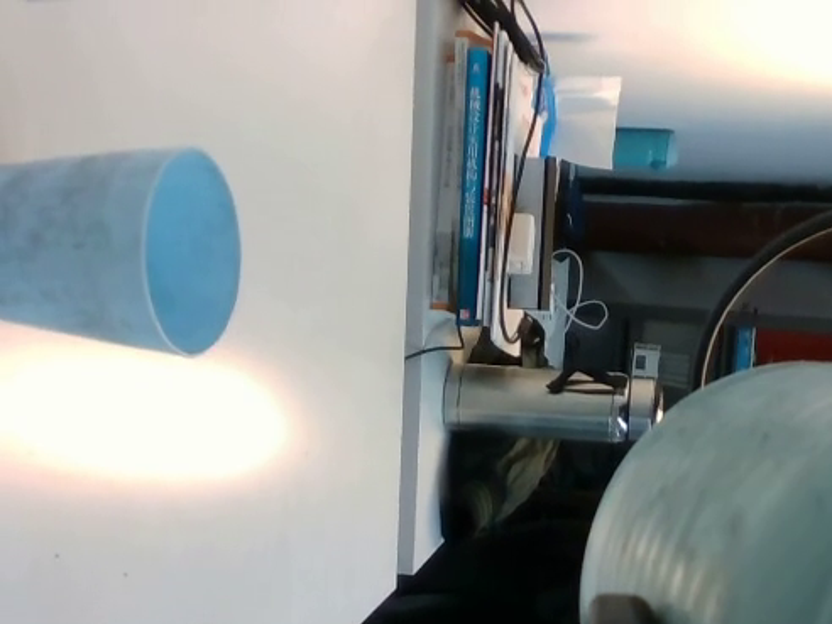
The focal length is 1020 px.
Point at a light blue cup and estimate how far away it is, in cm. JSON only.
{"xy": [122, 240], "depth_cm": 35.2}
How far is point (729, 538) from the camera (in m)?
0.106
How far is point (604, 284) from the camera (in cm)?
237.5
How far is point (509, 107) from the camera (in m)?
1.010
